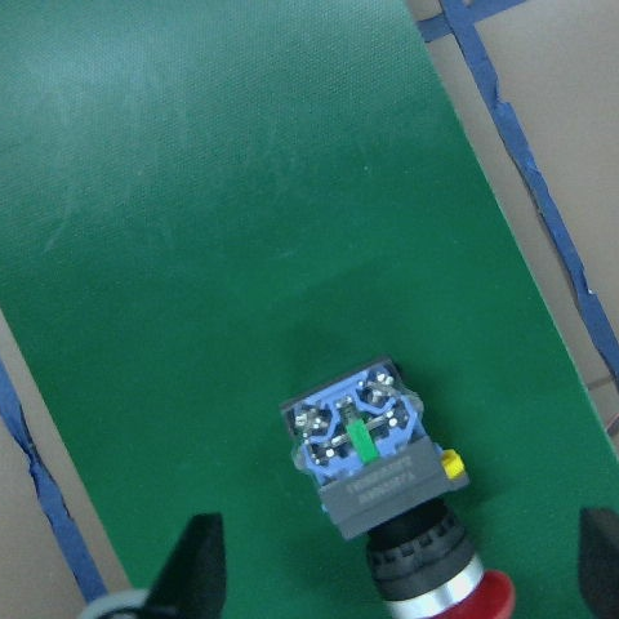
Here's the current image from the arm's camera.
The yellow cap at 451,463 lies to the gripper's right.
